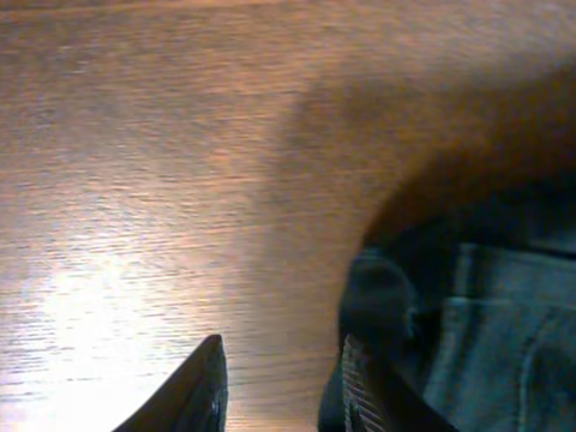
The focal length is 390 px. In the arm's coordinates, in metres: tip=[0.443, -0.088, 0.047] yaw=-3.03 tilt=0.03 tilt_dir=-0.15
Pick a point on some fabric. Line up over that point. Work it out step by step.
Fabric: at (509, 300)
Going straight down, the gripper lands at: (291, 241)
Offset right in the picture ≈ 0.081 m
Offset up in the picture ≈ -0.016 m
Picture right, in the arm's axes = (cos(yaw), sin(yaw)) = (cos(-3.03), sin(-3.03)) = (-0.994, -0.111)
Picture up, in the arm's axes = (-sin(yaw), cos(yaw)) = (0.111, -0.994)
Move = offset right * picture right + offset up * picture up = 0.081 * (-0.994, -0.111) + (-0.016) * (0.111, -0.994) = (-0.082, 0.007) m
Target = tip + move = (0.443, -0.088) + (-0.082, 0.007) = (0.361, -0.081) m
Distance to move = sqrt((-0.082)^2 + 0.007^2) = 0.082 m
Lined up to begin with (within 0.02 m)? 0.082 >= 0.02, so no
